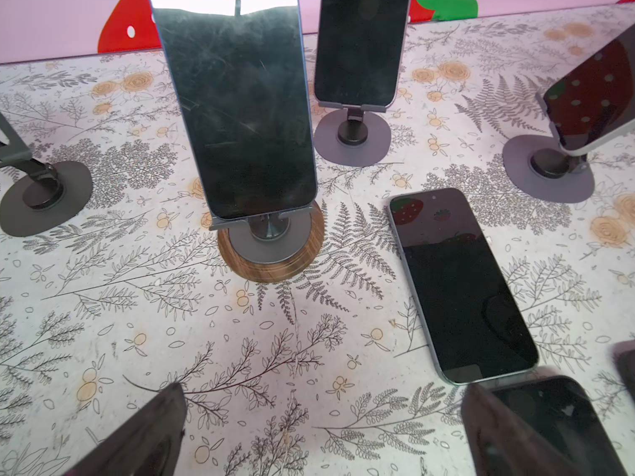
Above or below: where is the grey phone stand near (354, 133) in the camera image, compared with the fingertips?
Above
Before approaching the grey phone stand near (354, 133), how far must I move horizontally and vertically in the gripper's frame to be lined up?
Right 3.5 centimetres and up 4.5 centimetres
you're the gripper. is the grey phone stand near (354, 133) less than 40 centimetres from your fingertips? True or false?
True
